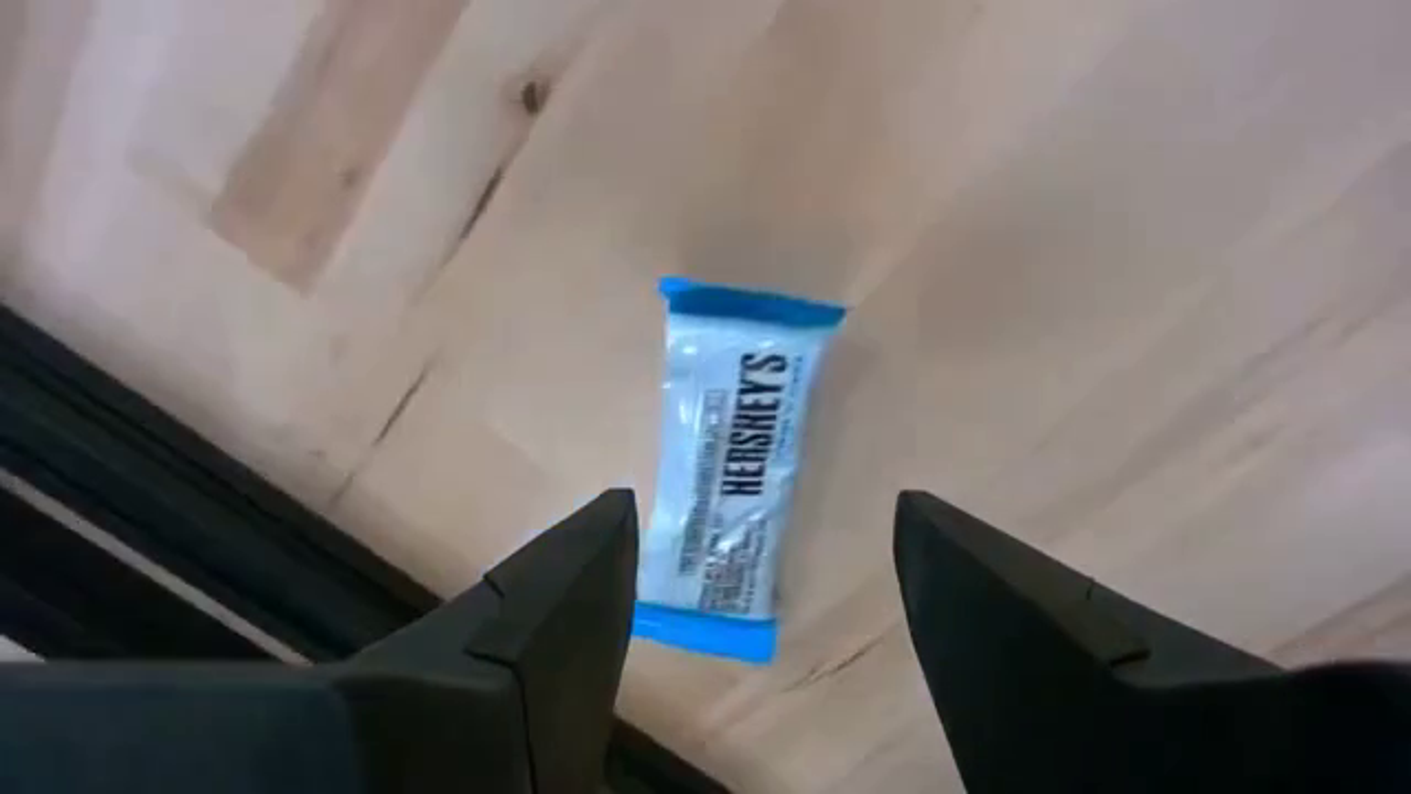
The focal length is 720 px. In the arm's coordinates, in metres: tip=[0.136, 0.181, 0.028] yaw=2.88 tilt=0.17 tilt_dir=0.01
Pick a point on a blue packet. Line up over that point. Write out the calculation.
Blue packet: pixel (746, 338)
Where the gripper would land: (788, 444)
Error right in the picture ≈ -0.009 m
Error up in the picture ≈ 0.021 m
Picture right, in the arm's axes = (cos(yaw), sin(yaw)) = (cos(2.88), sin(2.88)) = (-0.966, 0.259)
Picture up, in the arm's axes = (-sin(yaw), cos(yaw)) = (-0.259, -0.966)
Move = error right * picture right + error up * picture up = -0.009 * (-0.966, 0.259) + 0.021 * (-0.259, -0.966) = (0.003, -0.023) m
Target = tip + move = (0.136, 0.181) + (0.003, -0.023) = (0.139, 0.158) m
Length of the move = sqrt(0.003^2 + (-0.023)^2) = 0.023 m
Lined up already (within 0.02 m)? 0.023 >= 0.02, so no
